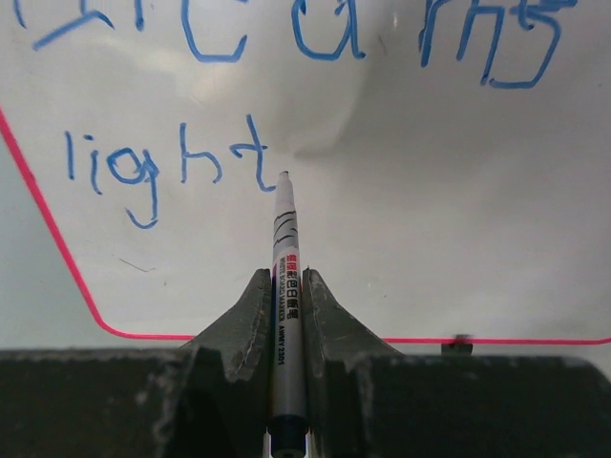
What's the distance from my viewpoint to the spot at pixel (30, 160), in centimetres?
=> about 20.9 centimetres
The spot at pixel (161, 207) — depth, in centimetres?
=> about 23.4 centimetres
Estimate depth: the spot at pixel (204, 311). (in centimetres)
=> about 29.9 centimetres
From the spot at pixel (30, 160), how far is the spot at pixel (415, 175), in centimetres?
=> about 20.4 centimetres
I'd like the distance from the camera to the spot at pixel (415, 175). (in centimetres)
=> about 22.4 centimetres
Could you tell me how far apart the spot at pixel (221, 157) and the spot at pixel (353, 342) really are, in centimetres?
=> about 15.2 centimetres
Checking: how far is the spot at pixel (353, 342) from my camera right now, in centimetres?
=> about 8.3 centimetres
